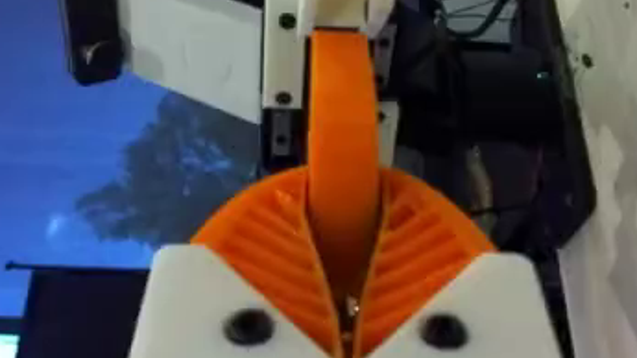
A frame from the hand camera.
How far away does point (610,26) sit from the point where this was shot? 38.9 centimeters
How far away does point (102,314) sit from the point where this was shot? 222.1 centimeters
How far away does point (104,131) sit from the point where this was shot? 276.4 centimeters
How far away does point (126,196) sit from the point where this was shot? 267.1 centimeters
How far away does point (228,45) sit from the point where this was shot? 33.8 centimeters
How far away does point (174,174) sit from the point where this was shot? 271.8 centimeters
